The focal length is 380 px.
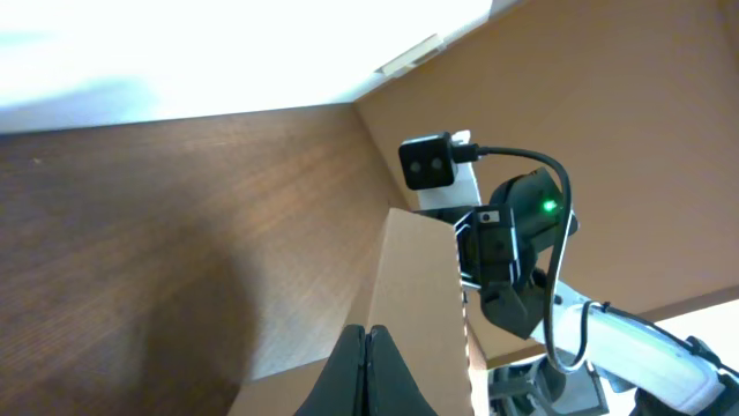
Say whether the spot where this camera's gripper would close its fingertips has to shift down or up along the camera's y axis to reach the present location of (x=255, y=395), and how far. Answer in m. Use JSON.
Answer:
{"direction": "down", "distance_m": 0.118}

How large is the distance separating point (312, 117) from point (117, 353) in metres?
0.52

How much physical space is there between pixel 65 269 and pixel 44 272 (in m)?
0.01

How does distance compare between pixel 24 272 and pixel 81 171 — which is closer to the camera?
pixel 24 272

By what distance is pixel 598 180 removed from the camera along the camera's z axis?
2.838ft

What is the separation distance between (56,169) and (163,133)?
0.11m

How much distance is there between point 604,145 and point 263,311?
82.6 centimetres

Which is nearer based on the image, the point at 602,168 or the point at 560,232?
the point at 560,232

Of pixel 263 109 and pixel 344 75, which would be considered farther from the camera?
pixel 344 75

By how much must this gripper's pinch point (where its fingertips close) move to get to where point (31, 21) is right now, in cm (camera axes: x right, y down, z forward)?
(-16.2, -12.4, 8.3)

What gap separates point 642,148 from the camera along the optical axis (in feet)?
2.71

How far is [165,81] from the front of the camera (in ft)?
1.00

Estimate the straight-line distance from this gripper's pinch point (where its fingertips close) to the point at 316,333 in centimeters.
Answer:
36.8

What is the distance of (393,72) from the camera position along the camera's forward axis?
0.74 meters

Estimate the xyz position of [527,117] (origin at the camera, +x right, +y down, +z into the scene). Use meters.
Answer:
(0.362, -0.213, 0.866)

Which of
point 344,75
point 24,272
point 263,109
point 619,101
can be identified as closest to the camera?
point 24,272

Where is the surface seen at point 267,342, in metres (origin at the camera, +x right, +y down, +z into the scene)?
(-0.102, 0.132, 0.369)

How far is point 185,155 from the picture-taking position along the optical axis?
0.38 meters

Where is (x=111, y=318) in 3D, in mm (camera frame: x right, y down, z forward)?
(-179, 75, 255)

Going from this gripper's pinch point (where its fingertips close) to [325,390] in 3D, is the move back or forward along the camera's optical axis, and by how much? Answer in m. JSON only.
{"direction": "back", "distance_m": 0.033}

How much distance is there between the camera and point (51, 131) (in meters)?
0.27

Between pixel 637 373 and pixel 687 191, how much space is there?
662mm

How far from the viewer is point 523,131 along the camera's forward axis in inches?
34.44

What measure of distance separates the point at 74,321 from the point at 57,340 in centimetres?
1.4

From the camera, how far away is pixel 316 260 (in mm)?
503

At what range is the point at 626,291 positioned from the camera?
0.91 meters

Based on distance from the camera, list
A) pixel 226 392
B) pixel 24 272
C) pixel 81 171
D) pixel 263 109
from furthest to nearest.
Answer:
pixel 263 109
pixel 226 392
pixel 81 171
pixel 24 272
